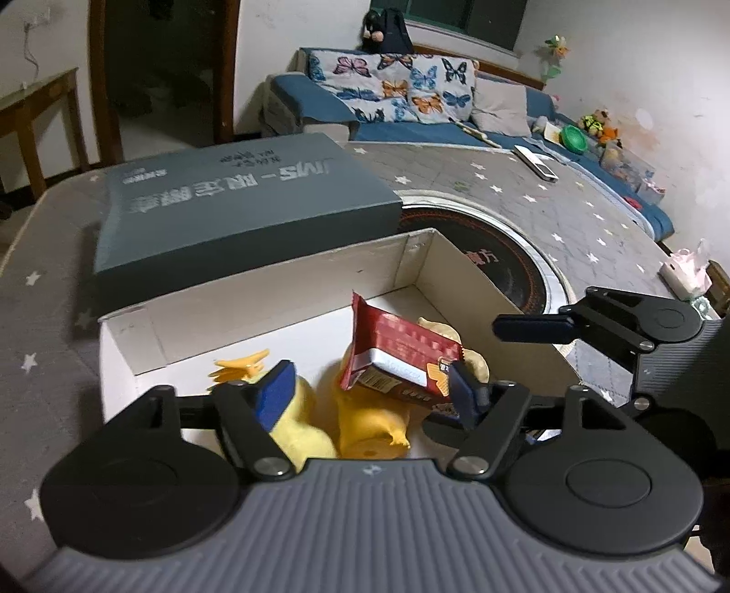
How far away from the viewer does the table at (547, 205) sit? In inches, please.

21.6 inches.

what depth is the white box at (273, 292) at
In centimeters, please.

23.7 centimeters.

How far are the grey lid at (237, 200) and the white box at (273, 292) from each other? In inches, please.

3.9 inches.

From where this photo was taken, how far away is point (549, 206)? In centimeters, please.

55.1 centimeters.

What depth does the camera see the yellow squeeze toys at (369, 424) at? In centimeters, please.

17.3 centimeters.

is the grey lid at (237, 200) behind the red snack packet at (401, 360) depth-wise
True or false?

True.

